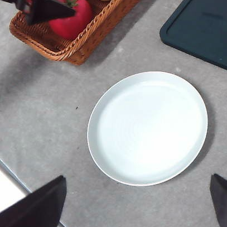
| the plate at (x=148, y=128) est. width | 18.6 cm |
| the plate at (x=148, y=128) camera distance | 38.6 cm |
